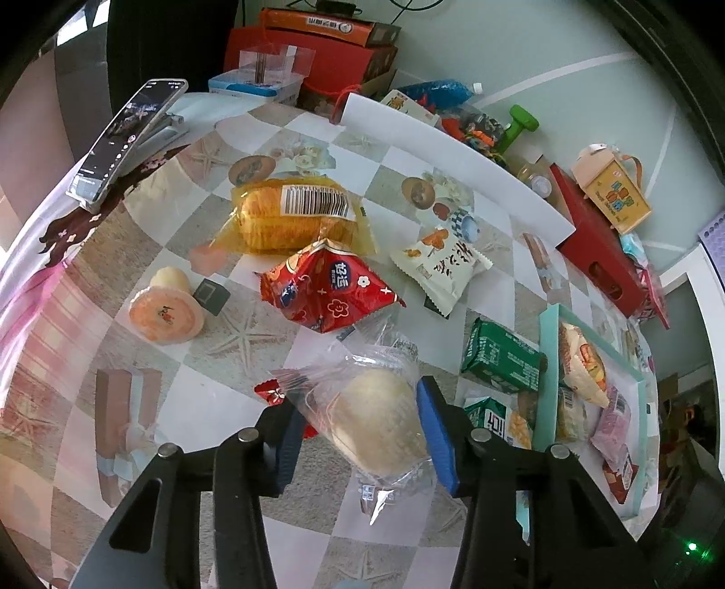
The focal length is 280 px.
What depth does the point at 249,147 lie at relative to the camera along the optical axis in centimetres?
22.8

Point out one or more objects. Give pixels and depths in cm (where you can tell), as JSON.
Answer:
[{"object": "orange jelly cup", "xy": [162, 313], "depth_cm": 12.5}, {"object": "stand", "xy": [157, 134], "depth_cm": 19.9}, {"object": "red packet", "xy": [326, 290], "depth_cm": 15.1}, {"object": "clear wrapper", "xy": [380, 416]}]

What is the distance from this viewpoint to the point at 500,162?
441mm

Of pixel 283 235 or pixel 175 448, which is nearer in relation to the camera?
pixel 175 448

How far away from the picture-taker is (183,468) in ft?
0.203

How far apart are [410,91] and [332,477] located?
62.8 cm

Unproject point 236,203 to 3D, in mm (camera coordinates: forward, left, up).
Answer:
(159, 81, 70)

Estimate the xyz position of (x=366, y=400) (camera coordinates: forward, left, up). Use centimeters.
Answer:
(12.5, -0.3, -4.1)

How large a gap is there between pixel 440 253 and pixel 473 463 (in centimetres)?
17.7

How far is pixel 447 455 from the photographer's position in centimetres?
7.3

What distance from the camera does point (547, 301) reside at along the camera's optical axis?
0.276m

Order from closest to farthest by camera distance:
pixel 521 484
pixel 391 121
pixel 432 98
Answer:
pixel 521 484
pixel 391 121
pixel 432 98

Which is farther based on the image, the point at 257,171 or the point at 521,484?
the point at 257,171

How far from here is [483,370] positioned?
0.617 feet

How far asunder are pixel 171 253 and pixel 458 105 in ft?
1.911

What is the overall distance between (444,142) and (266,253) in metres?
0.285

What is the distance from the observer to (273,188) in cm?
16.0

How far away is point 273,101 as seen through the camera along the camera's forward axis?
315mm
